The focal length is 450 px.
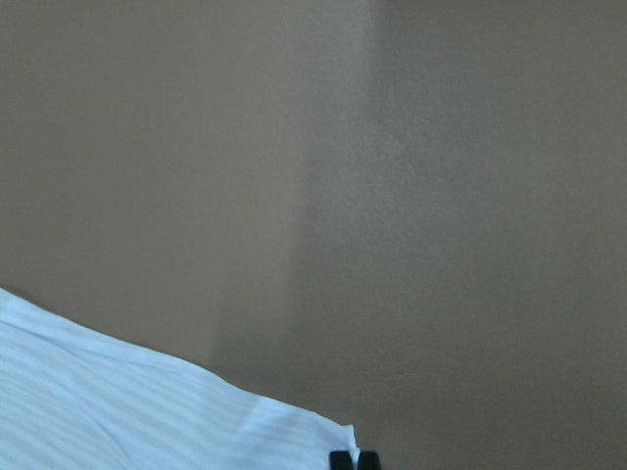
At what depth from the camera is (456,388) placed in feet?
0.58

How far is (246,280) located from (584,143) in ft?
0.54

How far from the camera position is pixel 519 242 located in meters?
0.19

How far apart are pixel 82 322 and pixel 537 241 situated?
200mm

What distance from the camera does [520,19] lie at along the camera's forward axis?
227mm

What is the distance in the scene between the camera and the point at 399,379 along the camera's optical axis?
181 mm

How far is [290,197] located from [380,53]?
88 mm

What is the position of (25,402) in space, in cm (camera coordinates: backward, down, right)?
(-18.8, 7.1, -12.1)

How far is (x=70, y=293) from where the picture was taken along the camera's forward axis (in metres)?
0.20

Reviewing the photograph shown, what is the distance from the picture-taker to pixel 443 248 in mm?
196

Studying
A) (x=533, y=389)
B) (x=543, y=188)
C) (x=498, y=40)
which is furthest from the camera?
(x=498, y=40)

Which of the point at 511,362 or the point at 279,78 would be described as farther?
the point at 279,78

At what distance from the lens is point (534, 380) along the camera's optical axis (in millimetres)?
177

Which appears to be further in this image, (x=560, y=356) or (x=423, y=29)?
(x=423, y=29)

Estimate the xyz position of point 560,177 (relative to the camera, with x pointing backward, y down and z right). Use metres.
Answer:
(-0.201, -0.025, 0.109)

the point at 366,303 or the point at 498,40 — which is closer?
the point at 366,303

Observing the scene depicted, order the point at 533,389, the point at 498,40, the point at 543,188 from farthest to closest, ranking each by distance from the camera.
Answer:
the point at 498,40, the point at 543,188, the point at 533,389

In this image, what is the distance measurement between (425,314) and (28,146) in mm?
209

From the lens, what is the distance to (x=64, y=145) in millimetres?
226

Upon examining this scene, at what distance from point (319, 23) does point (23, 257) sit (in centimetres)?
18.5

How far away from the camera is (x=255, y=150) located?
21.7 centimetres

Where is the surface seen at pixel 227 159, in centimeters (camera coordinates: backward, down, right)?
(-21.7, -3.6, -4.2)

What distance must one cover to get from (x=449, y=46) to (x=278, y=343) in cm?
16.6
